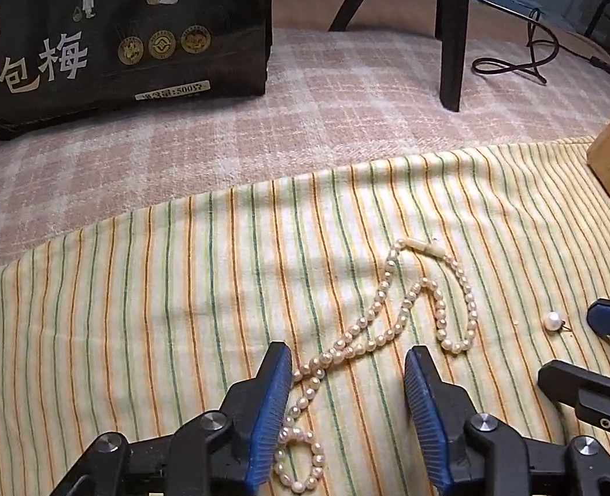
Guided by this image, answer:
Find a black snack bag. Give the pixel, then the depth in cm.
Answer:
(111, 2), 13.9 cm

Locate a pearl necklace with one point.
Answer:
[390, 326]

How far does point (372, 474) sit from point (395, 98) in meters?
0.206

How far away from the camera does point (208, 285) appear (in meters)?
0.138

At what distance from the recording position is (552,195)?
17.0 cm

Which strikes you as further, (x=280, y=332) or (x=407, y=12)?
(x=407, y=12)

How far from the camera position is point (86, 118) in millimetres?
191

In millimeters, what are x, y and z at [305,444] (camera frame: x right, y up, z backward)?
(-1, -68, -110)

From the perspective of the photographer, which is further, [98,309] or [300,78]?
[300,78]

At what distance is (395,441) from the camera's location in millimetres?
110

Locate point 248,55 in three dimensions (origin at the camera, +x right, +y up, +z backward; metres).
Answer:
(-0.034, 0.108, -0.179)

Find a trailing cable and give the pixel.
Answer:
[557,47]

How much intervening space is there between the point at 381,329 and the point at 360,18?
0.282 meters

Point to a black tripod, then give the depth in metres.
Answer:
(451, 2), 0.177 metres

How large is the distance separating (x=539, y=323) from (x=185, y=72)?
22.3 cm

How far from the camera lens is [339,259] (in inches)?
5.70

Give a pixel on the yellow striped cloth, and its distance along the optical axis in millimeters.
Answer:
(54,350), 119 millimeters

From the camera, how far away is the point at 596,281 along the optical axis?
14.3 centimetres

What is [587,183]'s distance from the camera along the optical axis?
0.182 metres

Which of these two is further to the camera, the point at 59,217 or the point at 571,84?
the point at 571,84

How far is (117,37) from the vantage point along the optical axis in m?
0.153

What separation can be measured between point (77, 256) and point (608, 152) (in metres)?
0.313
